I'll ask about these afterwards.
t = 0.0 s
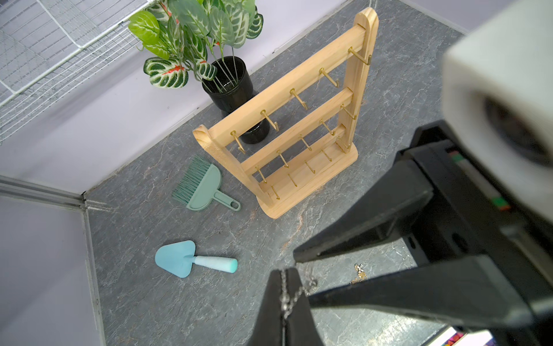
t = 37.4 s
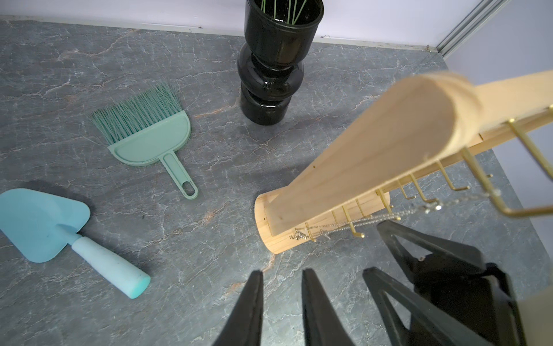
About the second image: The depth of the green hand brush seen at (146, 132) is 30.9 centimeters.
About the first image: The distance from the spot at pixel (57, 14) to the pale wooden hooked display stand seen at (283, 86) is 46.9 centimeters.
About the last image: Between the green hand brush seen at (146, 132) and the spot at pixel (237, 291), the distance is 26.7 centimeters.
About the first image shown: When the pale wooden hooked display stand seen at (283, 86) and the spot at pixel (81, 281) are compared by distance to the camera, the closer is the pale wooden hooked display stand seen at (283, 86).
